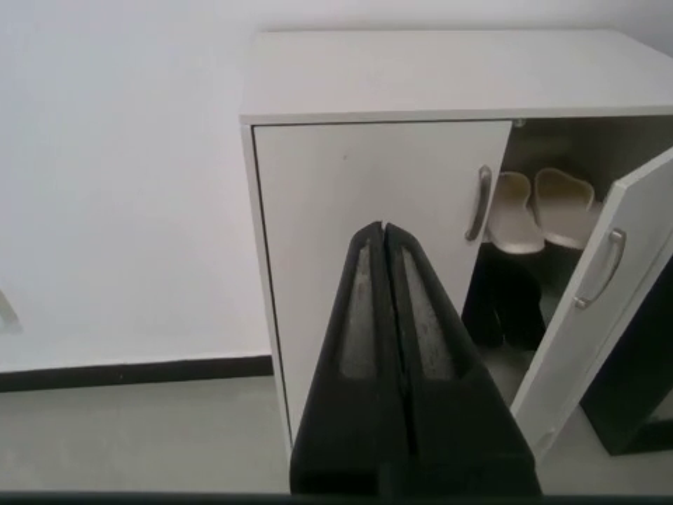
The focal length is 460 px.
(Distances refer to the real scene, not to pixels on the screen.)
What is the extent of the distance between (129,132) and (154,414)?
57.4cm

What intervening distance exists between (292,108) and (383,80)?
107 millimetres

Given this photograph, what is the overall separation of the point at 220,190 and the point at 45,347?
0.51 meters

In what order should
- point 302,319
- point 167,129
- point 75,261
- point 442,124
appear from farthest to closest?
point 75,261
point 167,129
point 302,319
point 442,124

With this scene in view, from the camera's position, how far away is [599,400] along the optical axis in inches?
34.31

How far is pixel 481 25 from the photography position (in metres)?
0.59

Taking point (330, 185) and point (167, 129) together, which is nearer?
point (330, 185)

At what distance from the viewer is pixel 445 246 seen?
48.0 centimetres

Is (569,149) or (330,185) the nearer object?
(330,185)

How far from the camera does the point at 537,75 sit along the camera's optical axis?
45.2 centimetres

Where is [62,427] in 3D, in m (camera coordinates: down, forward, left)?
(0.344, 0.903, 0.540)

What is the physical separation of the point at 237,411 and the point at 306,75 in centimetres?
71.4

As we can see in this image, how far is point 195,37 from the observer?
1.879 ft

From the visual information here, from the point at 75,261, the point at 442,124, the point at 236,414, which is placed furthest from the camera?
the point at 236,414

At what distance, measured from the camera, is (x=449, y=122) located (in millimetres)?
391

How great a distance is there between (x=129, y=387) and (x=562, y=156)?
0.93m

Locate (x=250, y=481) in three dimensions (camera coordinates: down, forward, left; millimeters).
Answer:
(419, 831, 158)

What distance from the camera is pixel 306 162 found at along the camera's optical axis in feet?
1.30

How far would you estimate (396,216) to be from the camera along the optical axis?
447 mm

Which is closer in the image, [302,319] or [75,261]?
[302,319]

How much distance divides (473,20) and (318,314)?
16.67 inches

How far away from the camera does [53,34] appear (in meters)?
0.56

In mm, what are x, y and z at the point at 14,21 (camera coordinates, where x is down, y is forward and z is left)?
(-272, 548, 379)
